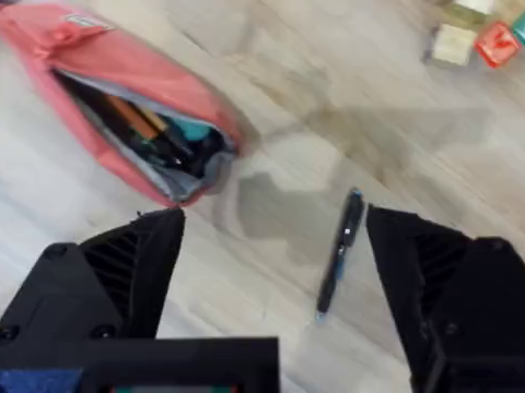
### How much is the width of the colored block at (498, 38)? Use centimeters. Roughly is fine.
3

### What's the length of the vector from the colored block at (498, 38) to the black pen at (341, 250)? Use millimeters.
232

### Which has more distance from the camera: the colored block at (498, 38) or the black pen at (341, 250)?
black pen

